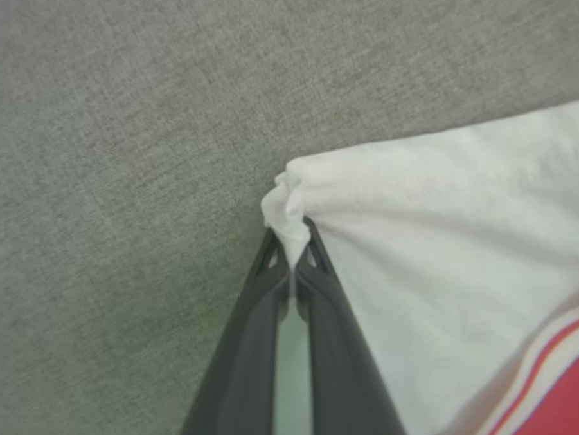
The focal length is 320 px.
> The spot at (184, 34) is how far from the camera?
About 9.6 centimetres.
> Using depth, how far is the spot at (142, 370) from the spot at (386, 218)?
That's roughly 9.7 centimetres.
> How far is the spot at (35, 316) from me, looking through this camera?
About 10.4 centimetres.
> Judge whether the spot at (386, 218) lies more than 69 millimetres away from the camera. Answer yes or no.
Yes.
